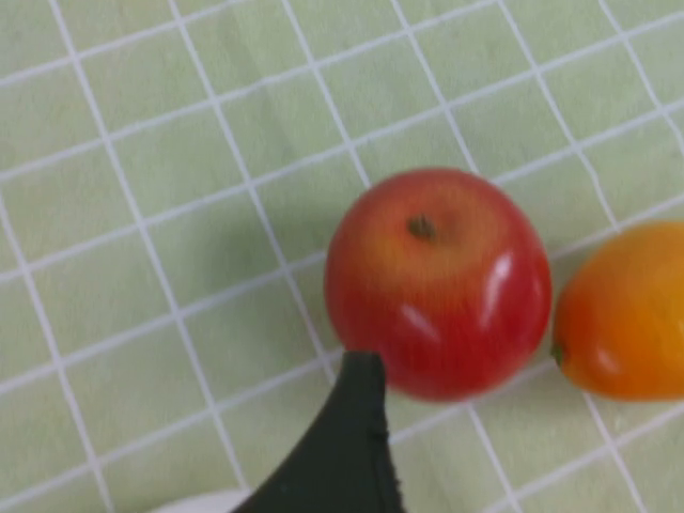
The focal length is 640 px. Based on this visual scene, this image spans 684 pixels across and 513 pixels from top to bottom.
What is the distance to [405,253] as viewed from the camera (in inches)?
8.29

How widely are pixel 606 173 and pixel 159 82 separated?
0.695 feet

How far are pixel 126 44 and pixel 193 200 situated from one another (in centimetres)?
8.2

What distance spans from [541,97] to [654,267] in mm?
113

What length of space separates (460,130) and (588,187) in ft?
0.21

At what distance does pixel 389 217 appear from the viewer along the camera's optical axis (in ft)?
0.71

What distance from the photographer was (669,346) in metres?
0.23

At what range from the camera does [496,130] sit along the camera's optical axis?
306mm

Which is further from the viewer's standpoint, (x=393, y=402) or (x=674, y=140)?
(x=674, y=140)

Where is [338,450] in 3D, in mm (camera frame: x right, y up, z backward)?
(0, -22, -77)

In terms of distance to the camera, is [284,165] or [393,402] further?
[284,165]

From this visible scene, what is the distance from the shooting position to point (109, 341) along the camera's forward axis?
0.886ft

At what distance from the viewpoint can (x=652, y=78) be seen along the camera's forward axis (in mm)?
319

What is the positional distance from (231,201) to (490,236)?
0.12 m

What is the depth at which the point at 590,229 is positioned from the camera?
0.30 m

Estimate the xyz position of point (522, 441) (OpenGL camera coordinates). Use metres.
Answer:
(0.077, -0.074, -0.273)

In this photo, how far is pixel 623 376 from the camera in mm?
232

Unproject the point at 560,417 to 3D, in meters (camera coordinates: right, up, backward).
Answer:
(0.095, -0.065, -0.276)

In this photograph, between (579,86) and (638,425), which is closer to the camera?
(638,425)

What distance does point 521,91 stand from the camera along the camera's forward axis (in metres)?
0.31

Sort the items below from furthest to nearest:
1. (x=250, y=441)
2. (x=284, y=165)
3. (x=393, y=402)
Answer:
(x=284, y=165)
(x=250, y=441)
(x=393, y=402)

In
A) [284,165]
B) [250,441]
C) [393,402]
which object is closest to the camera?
[393,402]

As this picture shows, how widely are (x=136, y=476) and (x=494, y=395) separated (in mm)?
151
